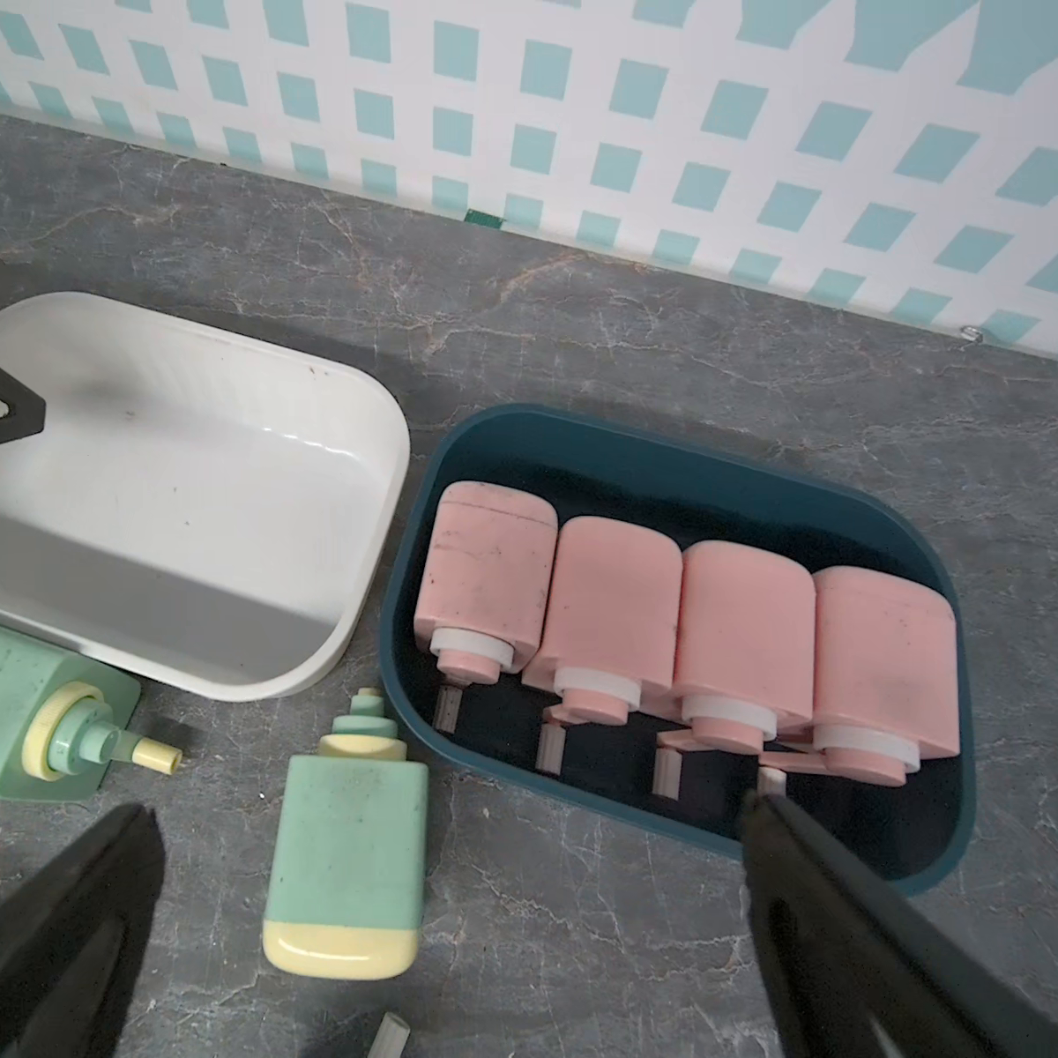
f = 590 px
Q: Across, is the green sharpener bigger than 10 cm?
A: no
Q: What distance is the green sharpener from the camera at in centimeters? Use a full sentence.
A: The photo places the green sharpener at a depth of 21.0 cm.
